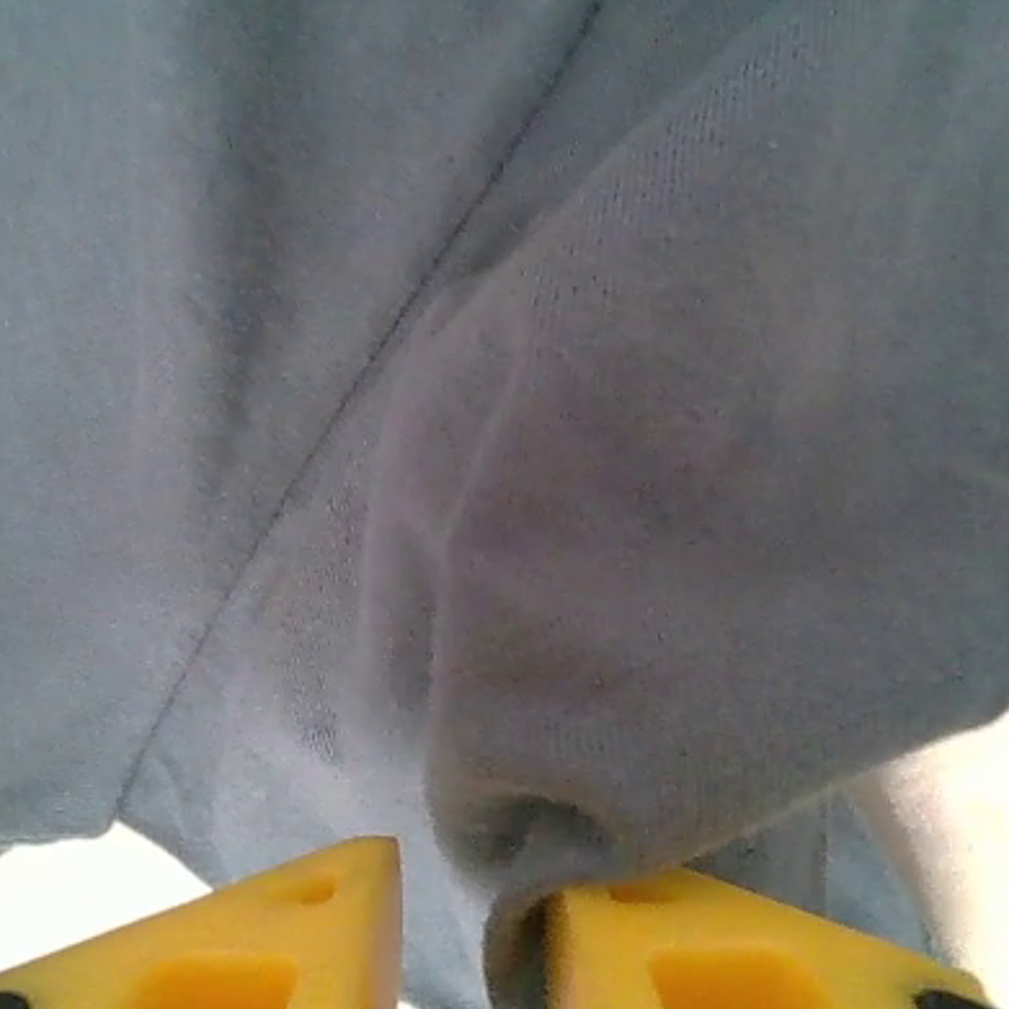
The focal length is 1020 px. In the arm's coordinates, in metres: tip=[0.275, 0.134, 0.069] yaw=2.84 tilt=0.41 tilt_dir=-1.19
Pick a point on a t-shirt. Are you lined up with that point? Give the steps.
T-shirt: at (161, 261)
Where the gripper would land: (474, 887)
Error right in the picture ~ -0.061 m
Error up in the picture ~ 0.064 m
Picture right, in the arm's axes = (cos(yaw), sin(yaw)) = (cos(2.84), sin(2.84)) = (-0.955, 0.297)
Picture up, in the arm's axes = (-sin(yaw), cos(yaw)) = (-0.297, -0.955)
Move = error right * picture right + error up * picture up = -0.061 * (-0.955, 0.297) + 0.064 * (-0.297, -0.955) = (0.039, -0.079) m
New position = tip + move = (0.275, 0.134) + (0.039, -0.079) = (0.314, 0.055) m
Length of the move = sqrt(0.039**2 + (-0.079)**2) = 0.088 m
Lined up (within 0.02 m)? 0.088 >= 0.02, so no
